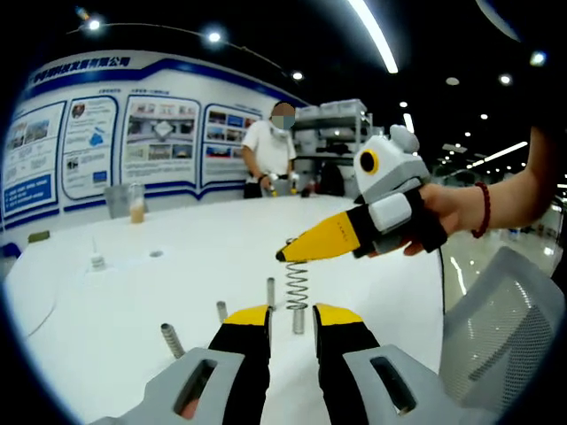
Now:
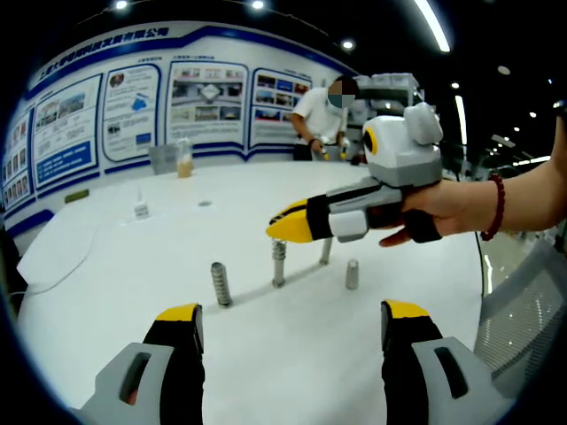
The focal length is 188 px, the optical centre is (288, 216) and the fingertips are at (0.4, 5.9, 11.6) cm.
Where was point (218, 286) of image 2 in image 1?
[170, 344]
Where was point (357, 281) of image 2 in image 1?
[303, 326]
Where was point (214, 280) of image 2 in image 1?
[166, 339]
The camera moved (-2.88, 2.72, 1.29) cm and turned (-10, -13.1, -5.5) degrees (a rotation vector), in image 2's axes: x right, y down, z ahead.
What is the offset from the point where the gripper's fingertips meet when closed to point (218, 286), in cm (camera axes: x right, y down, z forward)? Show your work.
In image 1: (170, 344)
Lens distortion: too large to triangulate
Estimated depth ≈ 17.2 cm
Right of the camera ≈ -7.1 cm
Down from the camera ≈ 7.0 cm
From the fingertips = (right, down, depth) - fingertips = (-7.1, 7.0, 17.2) - (0.4, 5.9, 11.6) = (-7.5, 1.1, 5.6) cm
Would closing now pinch that exact spot? no
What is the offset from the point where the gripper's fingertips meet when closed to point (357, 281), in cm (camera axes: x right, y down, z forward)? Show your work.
In image 1: (303, 326)
Lens distortion: too large to triangulate
Estimated depth ≈ 22.8 cm
Right of the camera ≈ 9.2 cm
Down from the camera ≈ 8.6 cm
From the fingertips = (right, down, depth) - fingertips = (9.2, 8.6, 22.8) - (0.4, 5.9, 11.6) = (8.8, 2.7, 11.2) cm
Would closing now pinch that exact spot? no
